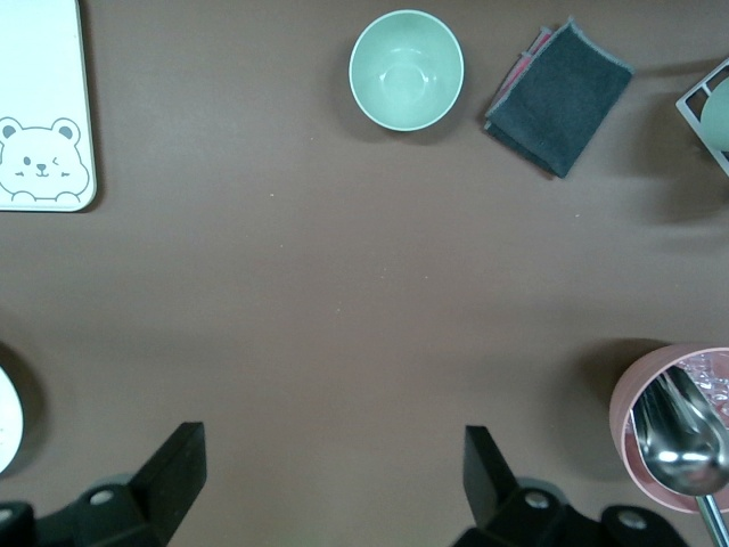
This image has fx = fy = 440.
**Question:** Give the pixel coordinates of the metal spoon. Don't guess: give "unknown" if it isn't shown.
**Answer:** 682,438

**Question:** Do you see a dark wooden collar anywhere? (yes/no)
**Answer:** No.

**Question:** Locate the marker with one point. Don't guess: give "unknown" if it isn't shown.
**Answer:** unknown

